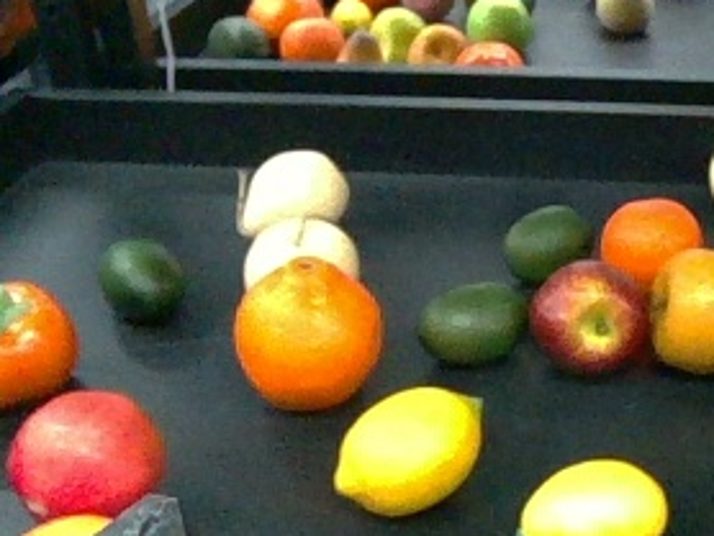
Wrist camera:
1. How far is the red apple at (589, 319) from me, looking through this camera? Roughly is fine.
roughly 72 centimeters
2. Less than 100 centimeters from the camera: is that where the lemon at (589, 511) is?
yes
3. Find out if point (283, 6) is farther than 300 centimeters from the camera
no
4. If I drew a straight line from the red apple at (589, 319) to point (532, 516), how long would it be? Roughly is fine.
roughly 19 centimeters
5. Could you estimate how far point (73, 321) is from the camera? Roughly is fine.
roughly 88 centimeters
6. I'd like to know which is nearer the camera: point (463, 8) or point (47, 185).
point (47, 185)
7. Which of point (532, 516) and point (150, 288) is the camera farther from?
point (150, 288)
